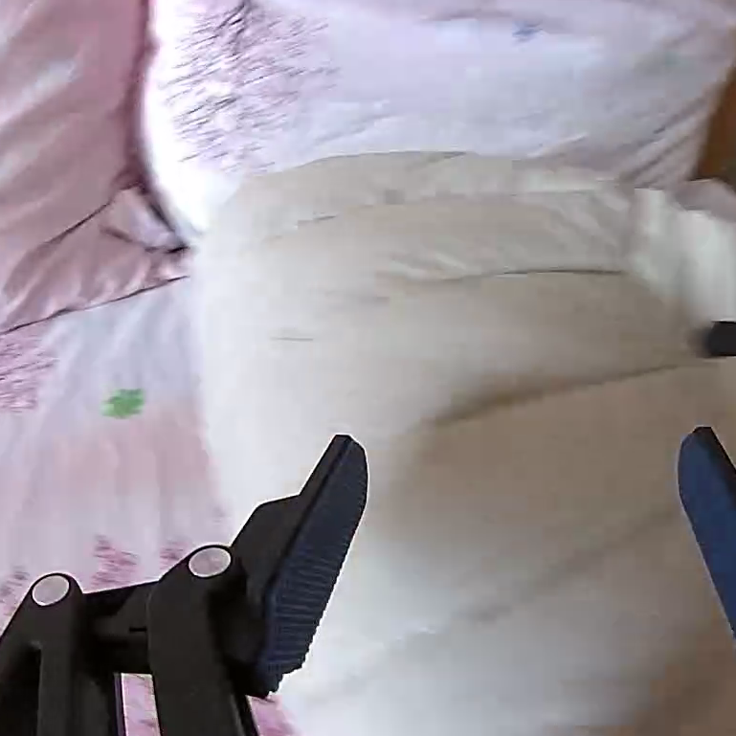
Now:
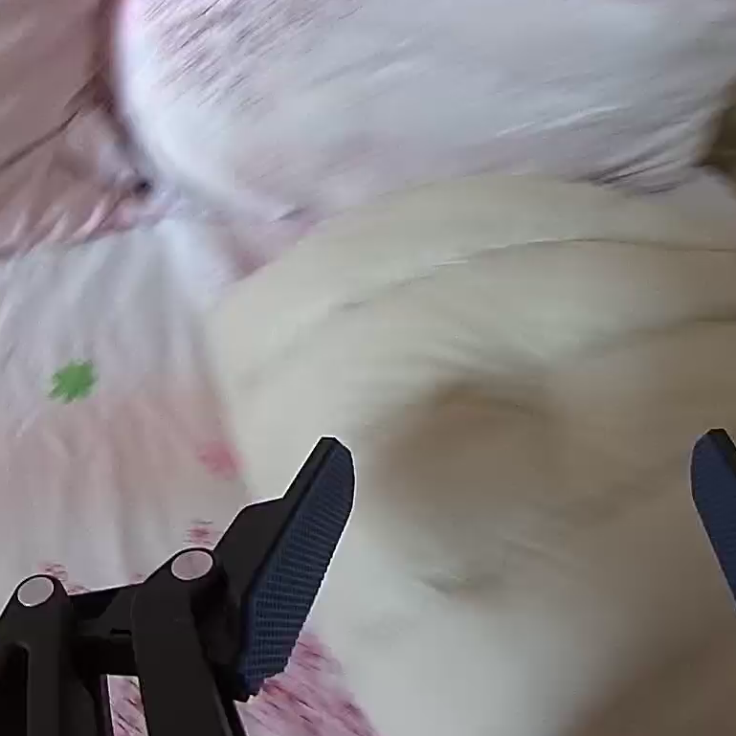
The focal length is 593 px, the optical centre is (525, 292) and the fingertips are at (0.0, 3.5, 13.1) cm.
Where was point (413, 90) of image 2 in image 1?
[397, 143]
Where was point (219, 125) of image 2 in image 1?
[235, 190]
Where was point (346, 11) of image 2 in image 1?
[327, 85]
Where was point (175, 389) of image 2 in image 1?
[209, 406]
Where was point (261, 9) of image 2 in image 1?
[255, 92]
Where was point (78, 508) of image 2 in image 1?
[128, 500]
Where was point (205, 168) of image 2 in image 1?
[228, 227]
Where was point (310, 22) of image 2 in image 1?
[298, 98]
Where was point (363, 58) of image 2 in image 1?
[348, 122]
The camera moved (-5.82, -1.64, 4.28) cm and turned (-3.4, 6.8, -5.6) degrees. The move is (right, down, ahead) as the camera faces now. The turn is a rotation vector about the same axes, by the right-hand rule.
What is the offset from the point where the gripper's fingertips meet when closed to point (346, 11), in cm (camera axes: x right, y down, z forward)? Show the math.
Same point in image 1: (327, 85)
Lens distortion: noticeable, but triangulation still works here
Corrected for the turn = (327, 85) rotated by (3.4, -6.8, 5.6) degrees = (264, 10)
Shift in x = 264 - 346 = -82 px
Pixels from centre = 264 - 525 = -261 px
Depth = (focal length · move right - pixels from centre · move ahead) / shift = (593 · (-5.82) - (-261) · 4.28) / (-82) = (-3451.26 - (-1117.08)) / (-82) = -2334.18 / (-82) = 28.5 cm
Right of the camera ≈ -9.6 cm
Down from the camera ≈ -15.3 cm
From the fingertips = (right, down, depth) - fingertips = (-9.6, -15.3, 28.5) - (0.0, 3.5, 13.1) = (-9.6, -18.8, 15.4) cm
Would the fingertips close on that exact spot? no
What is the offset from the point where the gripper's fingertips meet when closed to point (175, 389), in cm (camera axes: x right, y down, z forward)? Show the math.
Same point in image 1: (209, 406)
Lens distortion: too large to triangulate
Depth ≈ 20.5 cm
Right of the camera ≈ -14.0 cm
Down from the camera ≈ 3.9 cm
From the fingertips = (right, down, depth) - fingertips = (-14.0, 3.9, 20.5) - (0.0, 3.5, 13.1) = (-14.0, 0.4, 7.4) cm
Would the fingertips close on that exact spot? no
